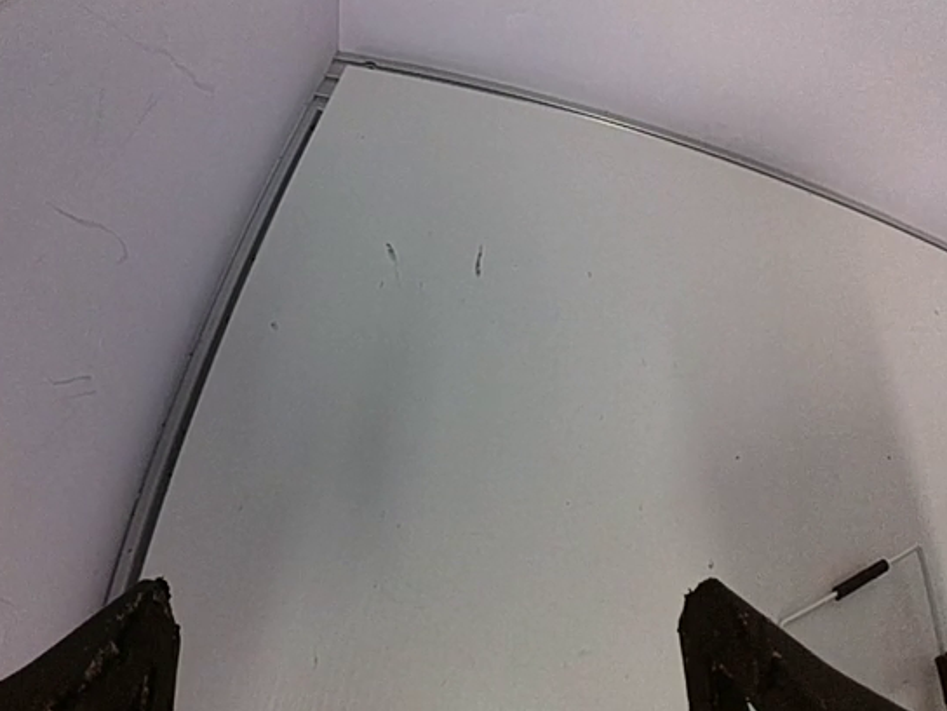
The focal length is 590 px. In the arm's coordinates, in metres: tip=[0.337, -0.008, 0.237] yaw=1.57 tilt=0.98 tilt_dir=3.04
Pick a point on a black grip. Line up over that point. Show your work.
Black grip: at (876, 570)
Spot straight below the gripper: (377, 627)
Error right in the image ≈ 0.361 m
Error up in the image ≈ -0.001 m
Image right, in the arm's axes = (cos(yaw), sin(yaw)) = (cos(1.57), sin(1.57)) = (0.001, 1.000)
Image up, in the arm's axes = (-sin(yaw), cos(yaw)) = (-1.000, 0.001)
Move = error right × image right + error up × image up = 0.361 × (0.001, 1.000) + (-0.001) × (-1.000, 0.001) = (0.001, 0.361) m
Goal = tip + move = (0.337, -0.008) + (0.001, 0.361) = (0.338, 0.353) m
Distance to move = √(0.001² + 0.361²) = 0.361 m
Lined up before moving (within 0.02 m)? 0.361 ≥ 0.02, so no
